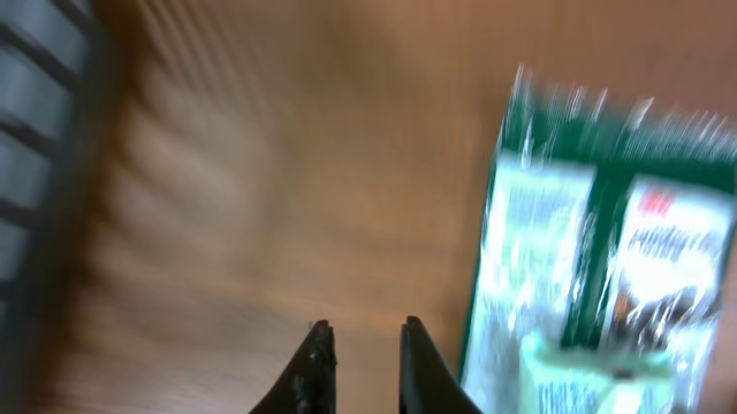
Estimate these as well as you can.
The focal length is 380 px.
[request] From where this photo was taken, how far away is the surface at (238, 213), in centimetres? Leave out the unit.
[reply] 22.4
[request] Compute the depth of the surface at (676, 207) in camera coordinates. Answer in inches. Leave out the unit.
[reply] 7.8
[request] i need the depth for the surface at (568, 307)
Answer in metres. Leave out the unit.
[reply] 0.197
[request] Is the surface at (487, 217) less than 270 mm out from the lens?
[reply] yes
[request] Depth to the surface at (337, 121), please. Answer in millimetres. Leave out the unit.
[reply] 227
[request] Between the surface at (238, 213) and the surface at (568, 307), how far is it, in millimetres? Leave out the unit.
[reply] 192
